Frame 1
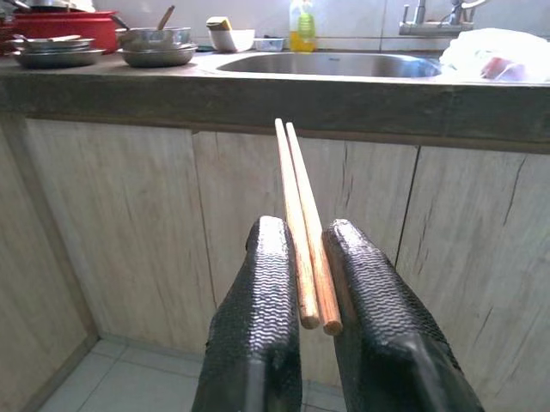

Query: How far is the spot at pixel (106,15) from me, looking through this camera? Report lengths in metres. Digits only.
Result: 0.960
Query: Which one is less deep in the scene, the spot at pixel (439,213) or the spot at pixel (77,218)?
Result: spot at pixel (439,213)
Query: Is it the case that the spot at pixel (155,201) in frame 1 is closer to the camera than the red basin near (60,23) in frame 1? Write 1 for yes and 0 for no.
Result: 1
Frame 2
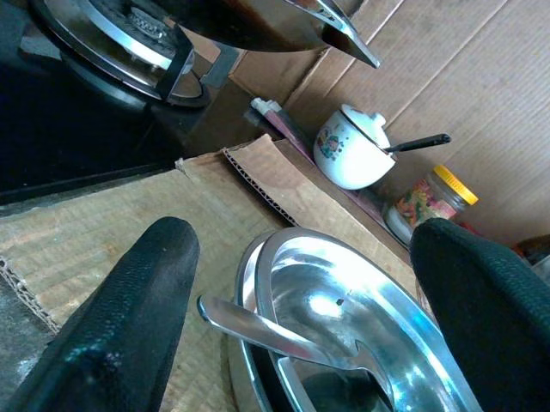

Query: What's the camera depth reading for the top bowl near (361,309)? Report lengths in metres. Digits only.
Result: 0.215
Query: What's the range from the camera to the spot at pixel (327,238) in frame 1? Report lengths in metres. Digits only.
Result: 0.093
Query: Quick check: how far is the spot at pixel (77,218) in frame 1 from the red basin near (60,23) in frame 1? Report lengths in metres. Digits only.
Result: 0.511
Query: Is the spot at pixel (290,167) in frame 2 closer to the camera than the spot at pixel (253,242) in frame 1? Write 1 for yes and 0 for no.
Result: 0
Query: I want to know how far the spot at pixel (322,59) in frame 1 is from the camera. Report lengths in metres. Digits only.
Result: 0.968
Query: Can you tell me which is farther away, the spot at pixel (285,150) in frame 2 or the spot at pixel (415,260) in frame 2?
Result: spot at pixel (285,150) in frame 2
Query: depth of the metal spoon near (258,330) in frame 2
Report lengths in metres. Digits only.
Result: 0.105
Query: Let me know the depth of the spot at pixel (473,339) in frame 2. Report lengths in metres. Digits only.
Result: 0.075
